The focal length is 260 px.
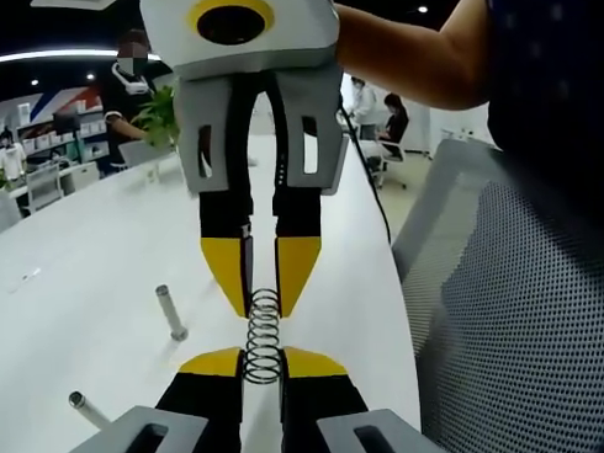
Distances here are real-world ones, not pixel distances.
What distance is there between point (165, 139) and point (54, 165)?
247.9 cm

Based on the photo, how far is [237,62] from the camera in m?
0.098

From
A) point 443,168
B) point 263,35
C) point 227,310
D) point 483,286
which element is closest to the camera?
point 263,35

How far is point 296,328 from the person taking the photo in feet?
0.745

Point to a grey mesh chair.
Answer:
(519, 329)

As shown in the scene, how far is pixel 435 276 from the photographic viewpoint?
263 mm

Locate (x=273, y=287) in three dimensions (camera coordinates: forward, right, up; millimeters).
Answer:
(282, -31, -68)

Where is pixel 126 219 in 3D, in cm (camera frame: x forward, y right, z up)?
(48.7, -38.9, 1.6)

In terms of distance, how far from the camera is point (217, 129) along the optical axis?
115mm

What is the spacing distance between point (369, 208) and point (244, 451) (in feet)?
1.456

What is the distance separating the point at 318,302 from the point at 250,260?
140 mm

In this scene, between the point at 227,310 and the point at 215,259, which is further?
the point at 227,310

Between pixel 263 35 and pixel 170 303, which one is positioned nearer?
pixel 263 35

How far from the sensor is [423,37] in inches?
7.61

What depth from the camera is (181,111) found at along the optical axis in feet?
0.367

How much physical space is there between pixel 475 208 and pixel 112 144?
5.485ft

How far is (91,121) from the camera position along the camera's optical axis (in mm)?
3092

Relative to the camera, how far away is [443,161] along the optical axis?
288 mm
